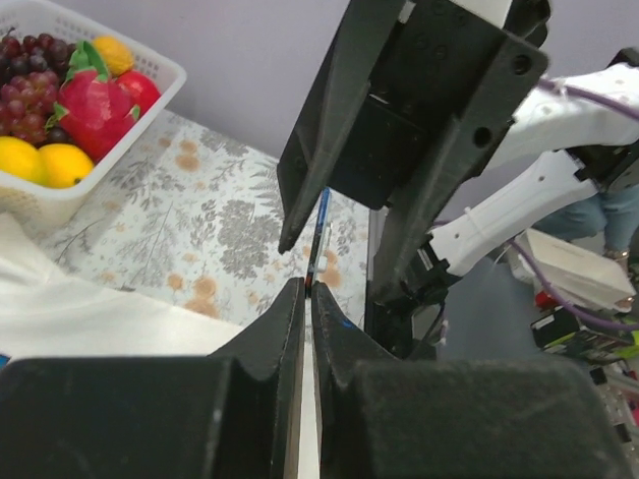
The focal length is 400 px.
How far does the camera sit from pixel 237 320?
1.715 feet

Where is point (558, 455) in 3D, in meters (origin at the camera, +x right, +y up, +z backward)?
(0.018, -0.016, -0.029)

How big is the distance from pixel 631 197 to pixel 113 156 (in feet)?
5.680

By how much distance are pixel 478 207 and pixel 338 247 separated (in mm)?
249

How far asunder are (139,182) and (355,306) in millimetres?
380

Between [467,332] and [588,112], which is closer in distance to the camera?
[588,112]

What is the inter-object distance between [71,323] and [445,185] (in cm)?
43.1

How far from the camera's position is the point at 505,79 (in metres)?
0.166

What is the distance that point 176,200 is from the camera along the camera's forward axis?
1.971ft

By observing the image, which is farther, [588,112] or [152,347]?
[152,347]

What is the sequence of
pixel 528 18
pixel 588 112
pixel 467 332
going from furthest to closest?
pixel 467 332 > pixel 588 112 > pixel 528 18

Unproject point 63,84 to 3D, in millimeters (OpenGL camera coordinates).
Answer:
(-339, 205, -516)

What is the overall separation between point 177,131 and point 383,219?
1.373 ft

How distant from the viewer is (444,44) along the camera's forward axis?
0.174 metres

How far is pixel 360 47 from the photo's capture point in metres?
0.162

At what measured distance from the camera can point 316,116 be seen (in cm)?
18.7

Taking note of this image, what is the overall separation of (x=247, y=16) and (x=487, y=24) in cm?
57.5

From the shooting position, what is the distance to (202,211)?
2.007 ft

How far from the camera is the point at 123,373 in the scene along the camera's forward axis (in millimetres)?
32

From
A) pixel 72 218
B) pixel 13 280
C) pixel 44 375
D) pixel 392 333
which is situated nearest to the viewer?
pixel 44 375

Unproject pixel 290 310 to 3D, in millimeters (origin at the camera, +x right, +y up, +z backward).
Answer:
(-8, -19, -108)

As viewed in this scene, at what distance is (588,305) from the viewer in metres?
0.886

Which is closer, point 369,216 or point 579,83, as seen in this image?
point 579,83
